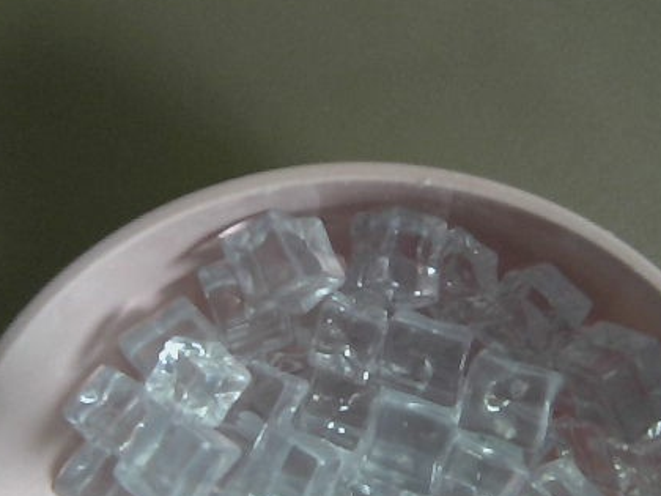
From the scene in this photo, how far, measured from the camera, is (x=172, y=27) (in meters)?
0.247

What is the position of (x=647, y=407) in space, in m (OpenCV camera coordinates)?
(0.084, 0.042, 0.186)

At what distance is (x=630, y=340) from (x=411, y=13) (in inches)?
5.02

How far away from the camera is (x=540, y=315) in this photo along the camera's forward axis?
0.201 meters

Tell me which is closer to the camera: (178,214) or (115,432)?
(178,214)

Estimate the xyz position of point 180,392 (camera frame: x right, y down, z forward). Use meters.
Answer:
(-0.041, 0.039, 0.199)

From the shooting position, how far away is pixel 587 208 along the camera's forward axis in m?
0.250

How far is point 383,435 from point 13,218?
0.150 metres

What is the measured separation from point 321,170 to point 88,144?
13.0 cm

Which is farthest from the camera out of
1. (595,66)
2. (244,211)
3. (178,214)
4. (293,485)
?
(595,66)

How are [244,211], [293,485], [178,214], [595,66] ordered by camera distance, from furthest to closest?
1. [595,66]
2. [293,485]
3. [244,211]
4. [178,214]

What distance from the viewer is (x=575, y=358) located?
194 millimetres

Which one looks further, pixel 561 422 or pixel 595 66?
pixel 595 66

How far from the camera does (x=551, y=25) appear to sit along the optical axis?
9.49 inches

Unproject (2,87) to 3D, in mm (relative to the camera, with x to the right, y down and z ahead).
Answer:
(-108, -53, 253)

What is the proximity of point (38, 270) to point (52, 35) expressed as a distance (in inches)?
3.10

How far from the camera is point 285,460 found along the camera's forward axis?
0.673 feet

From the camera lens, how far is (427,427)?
199mm

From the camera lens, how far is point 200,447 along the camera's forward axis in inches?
7.91

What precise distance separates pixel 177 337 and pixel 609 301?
117 mm

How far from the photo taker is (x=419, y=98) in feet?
0.810

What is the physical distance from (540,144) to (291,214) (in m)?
0.103
